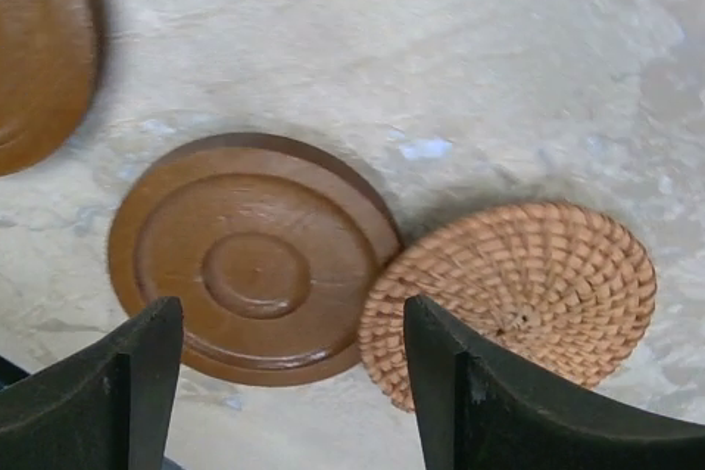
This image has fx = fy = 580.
Which direction, right or left, would a robot push the woven coaster near 554,280 to get it to the smooth brown coaster near 255,229?
Left.
is a 0.07 metres opening between the fingers wide enough for the smooth brown coaster near 255,229?
No.
